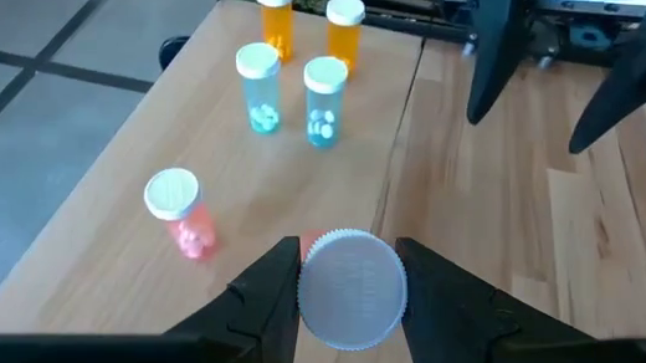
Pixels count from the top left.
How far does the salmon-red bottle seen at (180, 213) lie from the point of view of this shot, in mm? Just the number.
193

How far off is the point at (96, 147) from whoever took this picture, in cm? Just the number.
151.6

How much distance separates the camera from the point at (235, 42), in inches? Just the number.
14.0

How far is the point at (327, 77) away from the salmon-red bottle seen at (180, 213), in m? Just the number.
0.119

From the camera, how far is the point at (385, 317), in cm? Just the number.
9.1

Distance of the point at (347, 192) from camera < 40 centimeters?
yep

